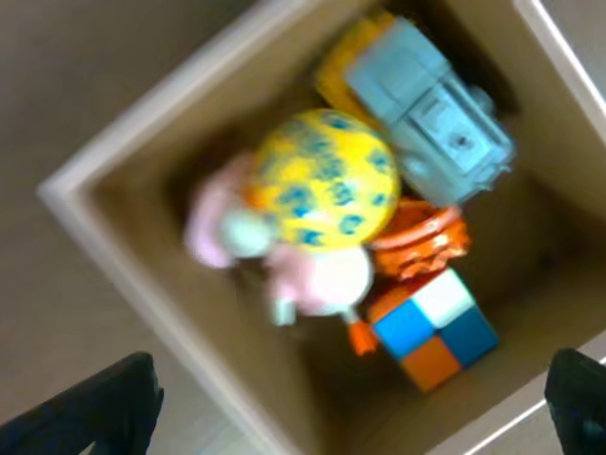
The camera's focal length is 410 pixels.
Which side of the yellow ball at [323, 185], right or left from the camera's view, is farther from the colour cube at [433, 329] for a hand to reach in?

Left

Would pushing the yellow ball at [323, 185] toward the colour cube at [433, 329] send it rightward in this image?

Yes

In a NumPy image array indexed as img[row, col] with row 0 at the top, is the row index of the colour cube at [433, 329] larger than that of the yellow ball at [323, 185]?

Yes

